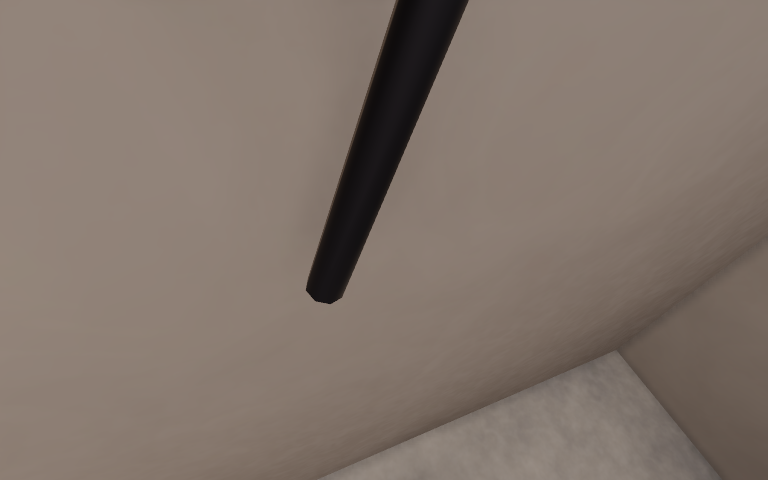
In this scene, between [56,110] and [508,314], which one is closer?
[56,110]

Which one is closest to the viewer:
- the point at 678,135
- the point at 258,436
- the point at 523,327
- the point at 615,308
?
the point at 678,135

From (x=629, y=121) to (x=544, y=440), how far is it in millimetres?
1619

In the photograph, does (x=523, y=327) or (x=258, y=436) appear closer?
(x=258, y=436)

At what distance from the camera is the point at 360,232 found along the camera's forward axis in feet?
0.744

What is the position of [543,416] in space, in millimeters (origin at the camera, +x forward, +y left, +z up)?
(1718, -732, -810)

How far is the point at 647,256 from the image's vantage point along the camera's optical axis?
934 mm

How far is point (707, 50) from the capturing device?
425 millimetres

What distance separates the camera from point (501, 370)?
127.2 cm

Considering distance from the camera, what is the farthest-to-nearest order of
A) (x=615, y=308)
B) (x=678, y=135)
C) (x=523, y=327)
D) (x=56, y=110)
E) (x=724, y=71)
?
(x=615, y=308), (x=523, y=327), (x=678, y=135), (x=724, y=71), (x=56, y=110)

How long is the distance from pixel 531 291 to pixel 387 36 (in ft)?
2.420

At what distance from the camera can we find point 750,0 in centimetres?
39.1

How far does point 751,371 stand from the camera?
1431mm

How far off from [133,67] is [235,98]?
0.060m

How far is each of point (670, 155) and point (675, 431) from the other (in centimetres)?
179.0

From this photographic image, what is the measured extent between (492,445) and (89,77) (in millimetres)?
1822

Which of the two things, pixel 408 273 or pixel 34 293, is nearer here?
pixel 34 293

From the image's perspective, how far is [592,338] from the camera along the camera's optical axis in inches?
58.11

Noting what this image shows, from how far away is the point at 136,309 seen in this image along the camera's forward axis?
0.383 m

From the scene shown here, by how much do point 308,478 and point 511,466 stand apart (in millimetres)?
837

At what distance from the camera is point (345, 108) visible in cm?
30.3

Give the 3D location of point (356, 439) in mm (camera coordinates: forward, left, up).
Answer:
(1209, 89, -644)

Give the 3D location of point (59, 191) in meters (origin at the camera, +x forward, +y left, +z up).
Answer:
(0.265, 0.230, 0.034)
